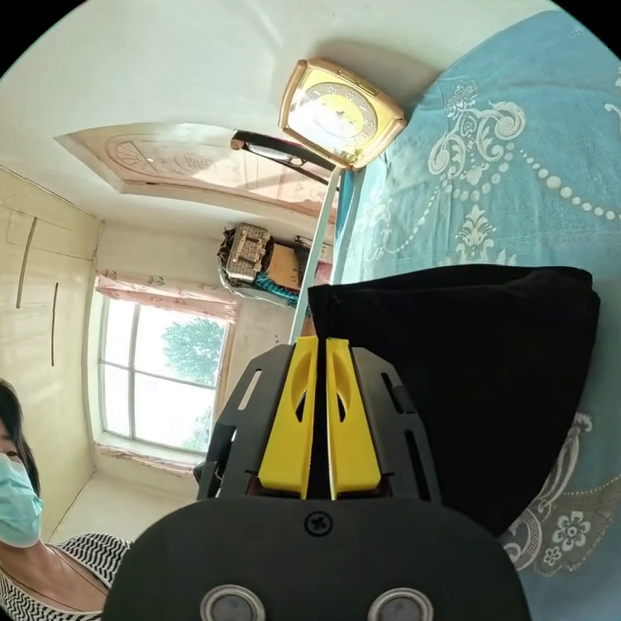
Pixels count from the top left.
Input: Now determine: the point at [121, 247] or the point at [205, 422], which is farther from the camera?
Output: Probably the point at [205, 422].
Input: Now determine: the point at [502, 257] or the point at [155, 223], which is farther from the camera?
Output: Probably the point at [155, 223].
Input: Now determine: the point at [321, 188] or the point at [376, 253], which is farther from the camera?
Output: Probably the point at [321, 188].
